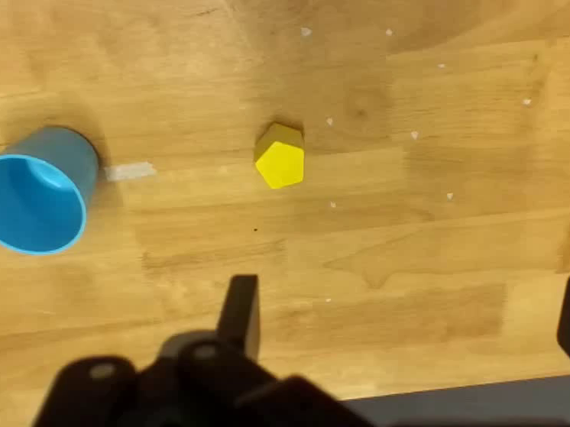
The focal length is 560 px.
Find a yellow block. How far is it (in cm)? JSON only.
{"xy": [280, 153], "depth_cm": 42.4}
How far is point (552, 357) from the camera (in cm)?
62.7
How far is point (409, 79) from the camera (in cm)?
44.4
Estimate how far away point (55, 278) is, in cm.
52.1
